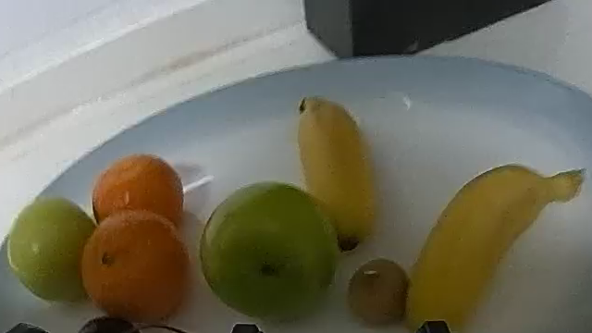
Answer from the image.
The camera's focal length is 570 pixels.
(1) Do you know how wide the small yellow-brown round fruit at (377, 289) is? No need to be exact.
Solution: 2 cm
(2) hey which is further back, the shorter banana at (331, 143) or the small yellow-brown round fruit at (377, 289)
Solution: The shorter banana
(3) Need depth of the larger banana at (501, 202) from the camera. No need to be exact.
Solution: 21 cm
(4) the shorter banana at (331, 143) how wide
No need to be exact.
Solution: 3 cm
